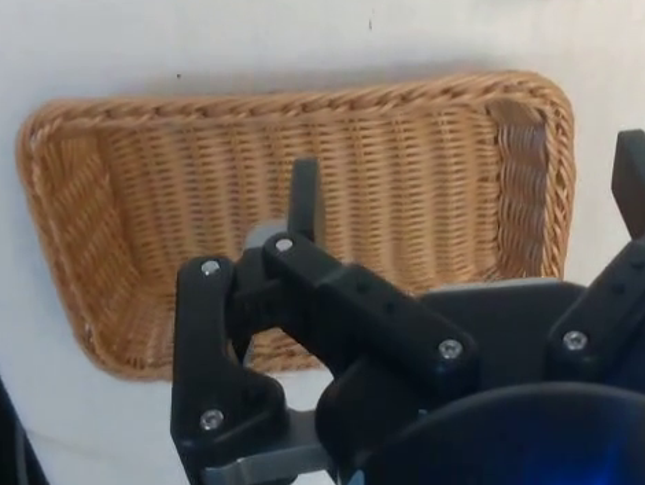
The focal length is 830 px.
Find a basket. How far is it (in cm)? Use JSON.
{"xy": [103, 282], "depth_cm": 52.0}
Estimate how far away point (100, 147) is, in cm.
49.5
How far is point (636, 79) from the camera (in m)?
0.492
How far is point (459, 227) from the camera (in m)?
0.540
